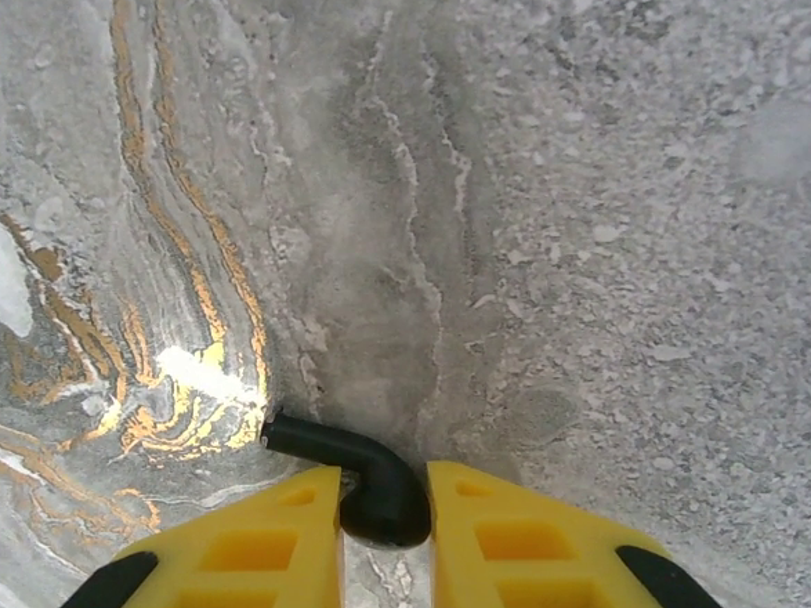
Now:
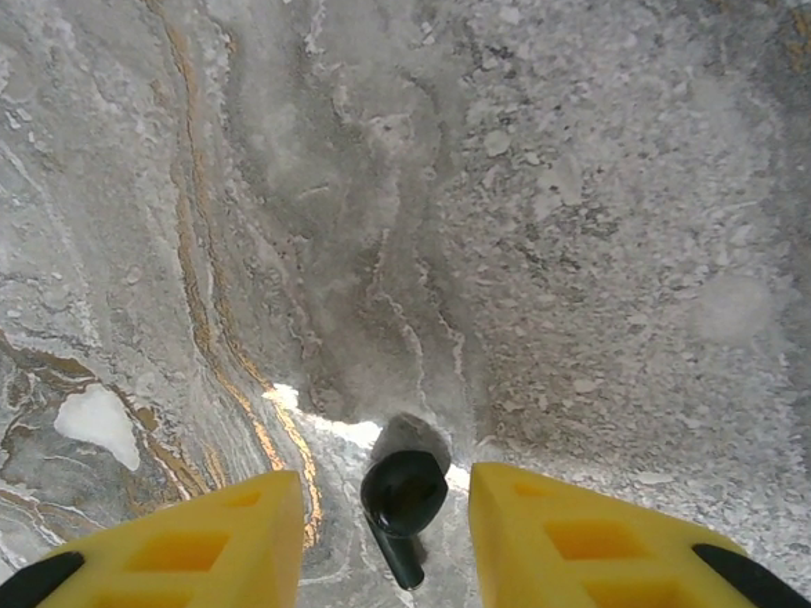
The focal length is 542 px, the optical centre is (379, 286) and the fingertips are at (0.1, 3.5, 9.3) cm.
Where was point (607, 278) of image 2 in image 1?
[647, 95]
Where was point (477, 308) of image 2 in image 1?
[490, 126]
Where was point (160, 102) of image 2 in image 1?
out of view
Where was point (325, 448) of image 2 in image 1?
[281, 308]
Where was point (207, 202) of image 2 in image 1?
out of view
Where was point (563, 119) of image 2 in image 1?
out of view
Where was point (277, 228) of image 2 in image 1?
[247, 0]
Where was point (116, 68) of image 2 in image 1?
out of view
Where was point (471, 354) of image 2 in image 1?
[477, 186]
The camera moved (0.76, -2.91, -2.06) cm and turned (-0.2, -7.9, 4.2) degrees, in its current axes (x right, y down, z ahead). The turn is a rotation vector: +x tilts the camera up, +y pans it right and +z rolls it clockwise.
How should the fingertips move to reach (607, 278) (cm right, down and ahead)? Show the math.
Same point in image 1: (647, 95)
Lens distortion: small
With the camera's turn undone = (647, 95) rotated by (0.2, 7.9, -4.2) degrees = (731, 54)
Parallax in y = 54 − 278 = -224 px
Pixels from centre = 54 − 286 = -232 px
Depth = (focal length × move down − pixels from centre × move ahead) ÷ parallax = (542 × (-2.91) − (-232) × (-2.06)) ÷ (-224) = (-1577.22 − 477.92) ÷ (-224) = -2055.14 ÷ (-224) = 9.2 cm
Right of the camera = (x − centre x) × depth ÷ focal length = (607 − 379) × 9.2 ÷ 542 = 3.9 cm
Down from the camera = (y − centre y) × depth ÷ focal length = (278 − 286) × 9.2 ÷ 542 = -0.1 cm
Offset = (right, down, depth) − fingertips = (3.9, -0.1, 9.2) − (0.1, 3.5, 9.3) = (3.8, -3.6, -0.1) cm
Between the fingers? no
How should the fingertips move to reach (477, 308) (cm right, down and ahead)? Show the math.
Same point in image 1: (490, 126)
Lens distortion: small
With the camera's turn undone = (490, 126) rotated by (0.2, 7.9, -4.2) degrees = (558, 107)
Parallax in y = 107 − 308 = -201 px
Pixels from centre = 107 − 286 = -179 px
Depth = (focal length × move down − pixels from centre × move ahead) ÷ parallax = (542 × (-2.91) − (-179) × (-2.06)) ÷ (-201) = (-1577.22 − 368.74) ÷ (-201) = -1945.96 ÷ (-201) = 9.7 cm
Right of the camera = (x − centre x) × depth ÷ focal length = (477 − 379) × 9.7 ÷ 542 = 1.8 cm
Down from the camera = (y − centre y) × depth ÷ focal length = (308 − 286) × 9.7 ÷ 542 = 0.4 cm
Offset = (right, down, depth) − fingertips = (1.8, 0.4, 9.7) − (0.1, 3.5, 9.3) = (1.7, -3.1, 0.4) cm
Between the fingers? no
